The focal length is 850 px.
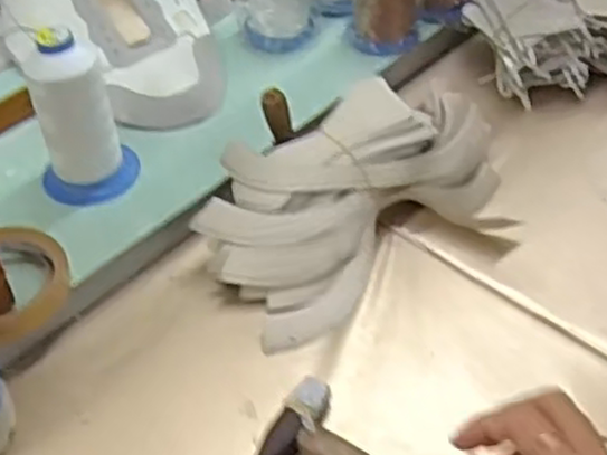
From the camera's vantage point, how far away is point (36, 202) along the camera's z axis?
26.72 inches

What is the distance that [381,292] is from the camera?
650 mm

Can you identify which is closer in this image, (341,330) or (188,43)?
(341,330)

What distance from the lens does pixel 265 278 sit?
64.1cm

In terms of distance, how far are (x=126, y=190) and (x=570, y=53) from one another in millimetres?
423

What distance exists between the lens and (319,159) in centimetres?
66.7

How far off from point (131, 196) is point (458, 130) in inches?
10.97

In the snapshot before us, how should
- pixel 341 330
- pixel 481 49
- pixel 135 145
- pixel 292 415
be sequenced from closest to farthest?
pixel 292 415 < pixel 341 330 < pixel 135 145 < pixel 481 49

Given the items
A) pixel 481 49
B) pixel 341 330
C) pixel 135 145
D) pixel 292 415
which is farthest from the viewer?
pixel 481 49

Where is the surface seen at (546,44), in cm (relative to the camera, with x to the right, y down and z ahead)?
(22.0, -16.6, 77.3)

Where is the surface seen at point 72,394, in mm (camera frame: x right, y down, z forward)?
(-164, 118, 597)

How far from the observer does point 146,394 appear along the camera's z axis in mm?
596

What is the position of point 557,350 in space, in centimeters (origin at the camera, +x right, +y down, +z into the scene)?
(17.9, 8.7, 60.5)

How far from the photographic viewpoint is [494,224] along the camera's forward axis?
0.67m

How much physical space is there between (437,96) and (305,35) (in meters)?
0.17

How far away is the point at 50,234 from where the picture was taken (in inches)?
25.67

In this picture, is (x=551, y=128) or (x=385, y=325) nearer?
(x=385, y=325)

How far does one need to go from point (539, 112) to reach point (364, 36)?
0.595ft

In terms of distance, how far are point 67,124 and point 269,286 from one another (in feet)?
0.66

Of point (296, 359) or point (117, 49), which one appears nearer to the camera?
point (296, 359)

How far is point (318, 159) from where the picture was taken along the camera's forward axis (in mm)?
667

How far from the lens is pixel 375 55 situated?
2.725 feet

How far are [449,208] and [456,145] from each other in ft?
0.18
